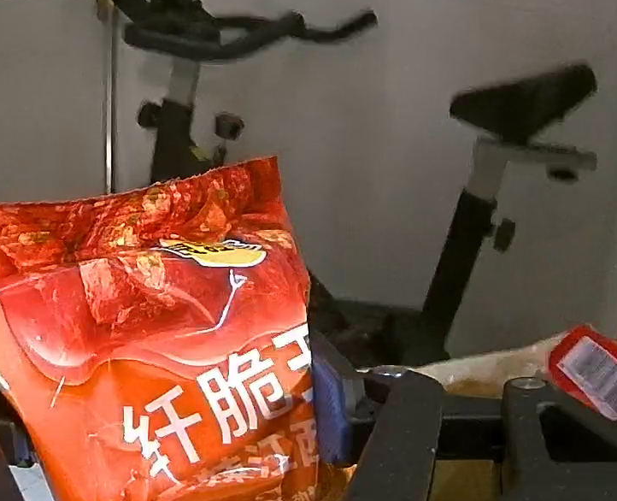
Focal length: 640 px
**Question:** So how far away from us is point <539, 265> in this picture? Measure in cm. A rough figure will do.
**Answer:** Point <539, 265> sits about 121 cm away.

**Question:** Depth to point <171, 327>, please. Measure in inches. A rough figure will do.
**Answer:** It's 4 in away.

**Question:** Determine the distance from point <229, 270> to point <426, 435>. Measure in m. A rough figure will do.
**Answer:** Straight line: 0.05 m.

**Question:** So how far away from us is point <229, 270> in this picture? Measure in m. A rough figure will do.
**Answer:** Somewhere near 0.12 m.

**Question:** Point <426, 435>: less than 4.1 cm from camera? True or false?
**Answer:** False.

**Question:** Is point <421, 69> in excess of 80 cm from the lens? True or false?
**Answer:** True.

